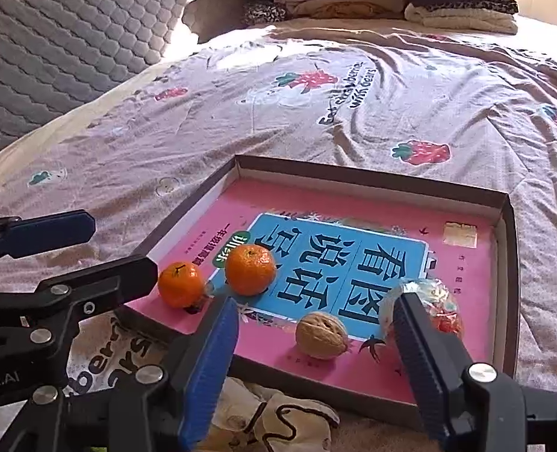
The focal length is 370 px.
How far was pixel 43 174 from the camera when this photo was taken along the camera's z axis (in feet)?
1.62

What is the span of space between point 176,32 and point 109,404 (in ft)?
3.86

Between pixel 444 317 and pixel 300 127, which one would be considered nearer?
pixel 444 317

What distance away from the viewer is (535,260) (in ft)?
0.89

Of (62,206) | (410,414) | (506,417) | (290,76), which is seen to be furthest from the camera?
(290,76)

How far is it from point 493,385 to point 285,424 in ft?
0.37

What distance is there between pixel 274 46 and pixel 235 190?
56.4 centimetres

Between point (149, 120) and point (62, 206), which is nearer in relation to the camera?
point (62, 206)

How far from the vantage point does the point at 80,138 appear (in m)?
0.57

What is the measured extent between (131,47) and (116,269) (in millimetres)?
963

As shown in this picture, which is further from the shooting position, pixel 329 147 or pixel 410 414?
pixel 329 147

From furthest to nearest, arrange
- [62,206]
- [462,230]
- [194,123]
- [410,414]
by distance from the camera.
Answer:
1. [194,123]
2. [62,206]
3. [462,230]
4. [410,414]

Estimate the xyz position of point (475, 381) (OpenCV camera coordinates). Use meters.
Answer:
(0.044, 0.037, 0.071)

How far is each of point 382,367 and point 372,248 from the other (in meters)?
0.12

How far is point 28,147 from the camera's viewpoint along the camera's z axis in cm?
59.8

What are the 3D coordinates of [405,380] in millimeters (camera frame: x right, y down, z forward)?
(80, 101, 215)

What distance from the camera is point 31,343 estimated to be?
0.09 m

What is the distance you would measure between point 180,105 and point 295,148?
28.5 centimetres

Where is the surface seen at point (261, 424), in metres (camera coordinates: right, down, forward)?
(-0.010, 0.094, 0.158)

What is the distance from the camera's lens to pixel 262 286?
0.29m

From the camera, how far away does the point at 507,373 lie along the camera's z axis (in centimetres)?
17.9

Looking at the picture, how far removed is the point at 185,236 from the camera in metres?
0.36

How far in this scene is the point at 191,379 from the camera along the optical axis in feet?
0.27
